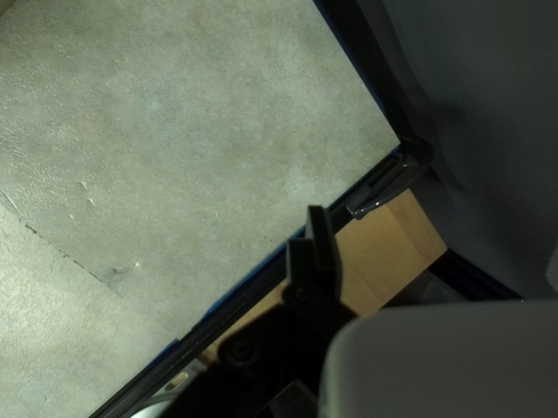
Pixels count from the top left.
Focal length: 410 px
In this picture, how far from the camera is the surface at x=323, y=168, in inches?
16.1 inches.

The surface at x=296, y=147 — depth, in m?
0.393 meters.

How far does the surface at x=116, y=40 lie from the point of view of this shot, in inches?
12.4 inches.

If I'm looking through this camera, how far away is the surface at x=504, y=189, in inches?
18.3 inches.

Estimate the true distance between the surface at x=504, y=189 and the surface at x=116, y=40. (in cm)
41.7 centimeters.

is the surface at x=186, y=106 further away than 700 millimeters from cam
No.

